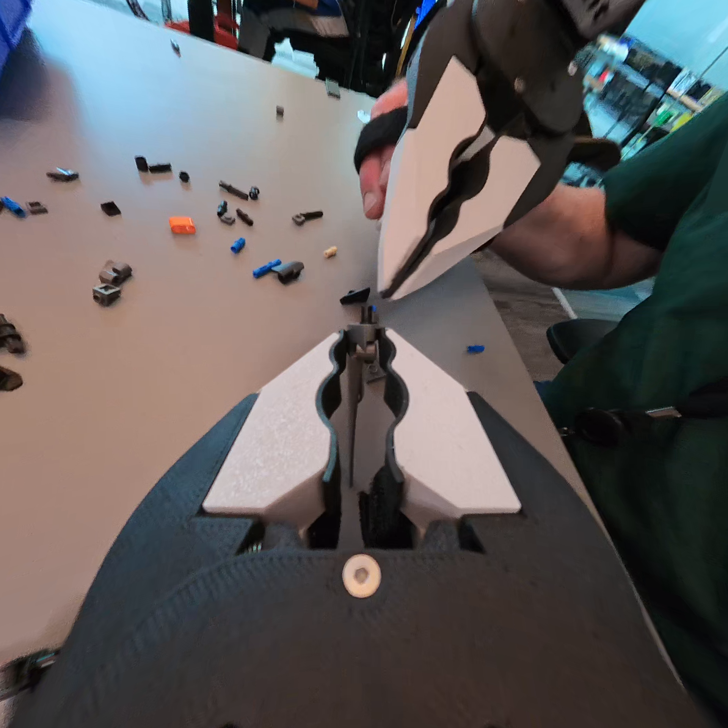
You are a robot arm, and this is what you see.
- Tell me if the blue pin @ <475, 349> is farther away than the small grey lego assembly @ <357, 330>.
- yes
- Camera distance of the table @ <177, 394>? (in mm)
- Maybe 161 millimeters.
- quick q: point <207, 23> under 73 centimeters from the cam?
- no
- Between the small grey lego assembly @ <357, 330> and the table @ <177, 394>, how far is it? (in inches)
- It's about 4.1 inches.
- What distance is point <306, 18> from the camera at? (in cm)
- 125.0 centimeters.
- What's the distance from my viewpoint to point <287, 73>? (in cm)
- Close to 42.3 centimeters.
